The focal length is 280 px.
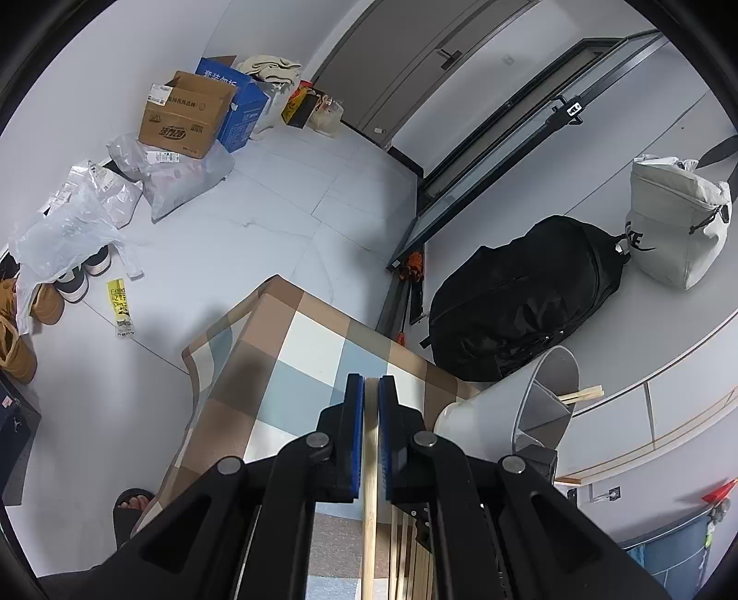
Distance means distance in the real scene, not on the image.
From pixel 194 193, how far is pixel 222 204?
110mm

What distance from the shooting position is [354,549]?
0.617ft

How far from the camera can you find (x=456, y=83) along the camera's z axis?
1.474m

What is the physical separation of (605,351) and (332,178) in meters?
1.303

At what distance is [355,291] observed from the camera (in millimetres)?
977

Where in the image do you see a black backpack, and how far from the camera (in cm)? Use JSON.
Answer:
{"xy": [521, 295], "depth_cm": 46.1}

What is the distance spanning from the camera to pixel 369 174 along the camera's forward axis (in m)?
1.562

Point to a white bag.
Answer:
(672, 220)

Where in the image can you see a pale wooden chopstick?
(370, 507)

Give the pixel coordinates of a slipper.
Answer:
[128, 521]

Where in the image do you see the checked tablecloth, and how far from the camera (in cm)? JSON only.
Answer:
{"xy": [294, 383], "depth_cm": 24.5}

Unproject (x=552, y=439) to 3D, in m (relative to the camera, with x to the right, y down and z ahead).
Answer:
(0.212, 0.143, 0.252)

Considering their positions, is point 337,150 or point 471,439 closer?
point 471,439

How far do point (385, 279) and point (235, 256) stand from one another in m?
0.588

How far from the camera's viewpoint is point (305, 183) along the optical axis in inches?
44.17

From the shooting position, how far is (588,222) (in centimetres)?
52.2

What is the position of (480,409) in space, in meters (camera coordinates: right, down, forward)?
(0.116, 0.097, 0.264)

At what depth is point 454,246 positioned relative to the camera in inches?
42.21

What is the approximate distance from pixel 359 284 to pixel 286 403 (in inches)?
31.45

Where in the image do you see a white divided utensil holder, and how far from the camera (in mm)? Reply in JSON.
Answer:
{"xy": [497, 415], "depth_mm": 240}

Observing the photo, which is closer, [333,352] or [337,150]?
[333,352]

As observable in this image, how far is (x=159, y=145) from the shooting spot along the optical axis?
0.558 metres

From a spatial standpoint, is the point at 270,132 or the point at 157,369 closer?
the point at 157,369
